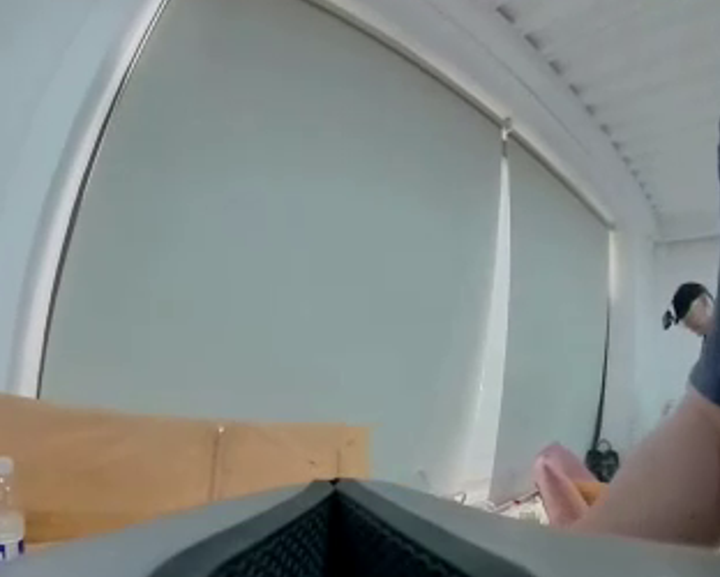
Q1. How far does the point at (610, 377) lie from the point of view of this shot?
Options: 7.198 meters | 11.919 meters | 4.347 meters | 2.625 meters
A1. 2.625 meters

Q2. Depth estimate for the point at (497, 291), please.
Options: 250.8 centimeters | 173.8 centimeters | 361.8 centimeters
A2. 173.8 centimeters

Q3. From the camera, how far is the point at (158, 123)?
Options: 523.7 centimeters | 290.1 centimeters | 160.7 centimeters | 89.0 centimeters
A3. 89.0 centimeters

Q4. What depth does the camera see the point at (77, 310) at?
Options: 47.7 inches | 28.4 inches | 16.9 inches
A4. 28.4 inches

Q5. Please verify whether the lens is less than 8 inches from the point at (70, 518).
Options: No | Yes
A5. No

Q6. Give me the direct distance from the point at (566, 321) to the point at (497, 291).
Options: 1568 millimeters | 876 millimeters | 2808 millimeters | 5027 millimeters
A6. 876 millimeters

